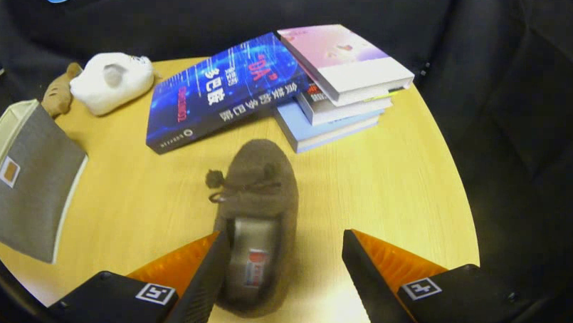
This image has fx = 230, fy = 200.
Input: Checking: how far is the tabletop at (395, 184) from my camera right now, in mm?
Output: approximately 323 mm
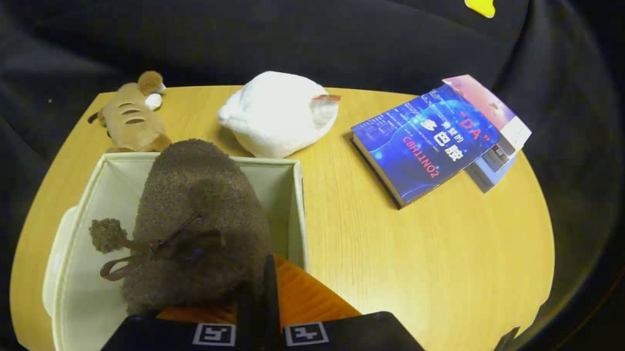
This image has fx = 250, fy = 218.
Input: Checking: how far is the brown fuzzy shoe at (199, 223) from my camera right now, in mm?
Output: approximately 117 mm
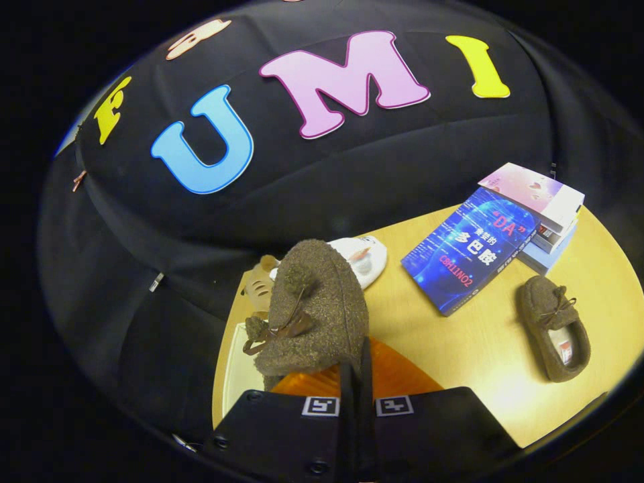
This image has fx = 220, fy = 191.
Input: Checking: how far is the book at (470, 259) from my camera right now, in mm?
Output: approximately 338 mm
